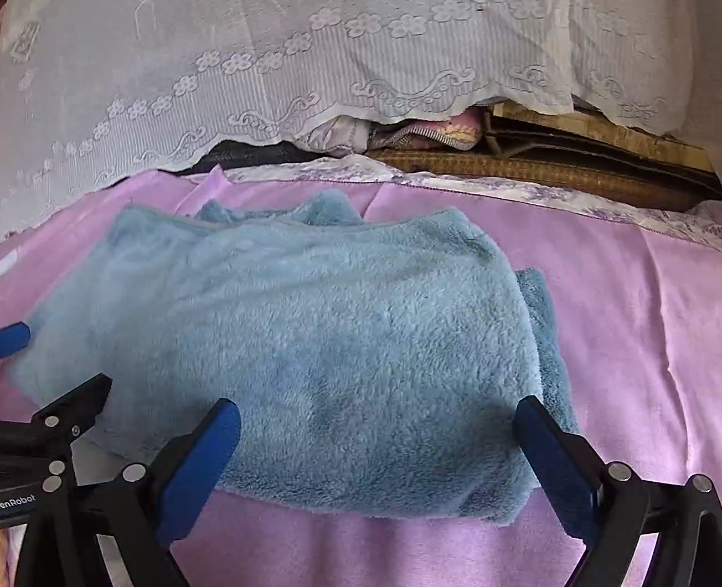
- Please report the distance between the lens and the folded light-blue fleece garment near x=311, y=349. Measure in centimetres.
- Approximately 14.7 centimetres.
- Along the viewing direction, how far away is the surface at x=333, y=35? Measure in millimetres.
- 386 millimetres or so.
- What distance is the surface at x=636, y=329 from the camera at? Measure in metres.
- I'd estimate 0.173 metres.
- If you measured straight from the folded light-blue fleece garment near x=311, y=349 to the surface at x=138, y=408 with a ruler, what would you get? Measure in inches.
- Just about 3.8 inches.
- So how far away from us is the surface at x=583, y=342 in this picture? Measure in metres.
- Roughly 0.175 metres from the viewpoint.
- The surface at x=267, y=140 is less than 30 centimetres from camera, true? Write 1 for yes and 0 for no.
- 0
